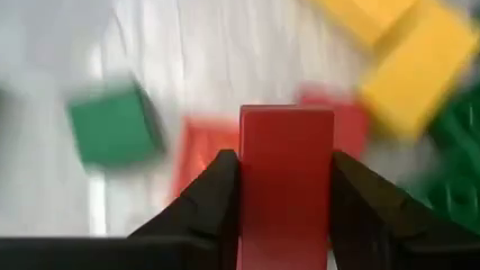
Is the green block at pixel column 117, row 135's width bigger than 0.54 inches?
yep
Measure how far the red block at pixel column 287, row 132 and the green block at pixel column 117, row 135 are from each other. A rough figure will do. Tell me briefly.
I get 3 inches.
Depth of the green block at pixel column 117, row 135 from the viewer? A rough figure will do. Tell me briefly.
The green block at pixel column 117, row 135 sits about 6 inches away.
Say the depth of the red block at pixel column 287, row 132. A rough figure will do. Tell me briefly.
It's 3 inches away.
